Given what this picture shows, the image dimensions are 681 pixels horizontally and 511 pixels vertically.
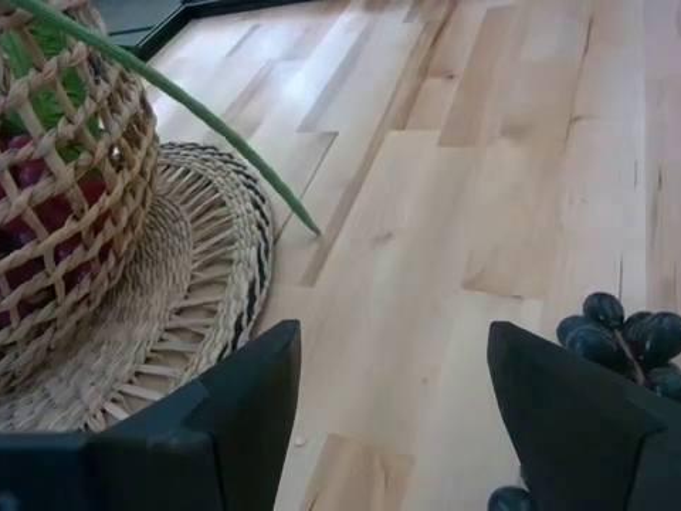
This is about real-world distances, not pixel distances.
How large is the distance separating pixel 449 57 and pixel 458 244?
236 millimetres

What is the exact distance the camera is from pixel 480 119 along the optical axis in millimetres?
354

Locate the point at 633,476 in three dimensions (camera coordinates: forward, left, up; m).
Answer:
(0.058, -0.038, -0.029)

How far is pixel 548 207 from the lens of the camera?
0.28 meters

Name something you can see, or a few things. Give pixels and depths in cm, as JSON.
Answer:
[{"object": "grapes", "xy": [634, 341], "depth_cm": 18.6}]

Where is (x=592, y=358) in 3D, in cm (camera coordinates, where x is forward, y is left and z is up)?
(18.6, -10.5, -4.3)

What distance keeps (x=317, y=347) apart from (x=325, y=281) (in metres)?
0.05

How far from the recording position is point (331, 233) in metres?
0.32

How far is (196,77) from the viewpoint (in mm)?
568

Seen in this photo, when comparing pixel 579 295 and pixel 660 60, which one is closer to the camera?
pixel 579 295

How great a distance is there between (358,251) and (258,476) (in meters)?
0.23

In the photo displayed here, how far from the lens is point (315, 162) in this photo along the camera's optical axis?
0.38m

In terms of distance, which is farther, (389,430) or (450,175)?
(450,175)

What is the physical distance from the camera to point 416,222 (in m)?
0.30

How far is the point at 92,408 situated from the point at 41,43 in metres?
0.20

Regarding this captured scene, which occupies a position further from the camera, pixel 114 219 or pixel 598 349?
pixel 114 219

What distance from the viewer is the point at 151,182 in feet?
1.08

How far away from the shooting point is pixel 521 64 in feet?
1.27
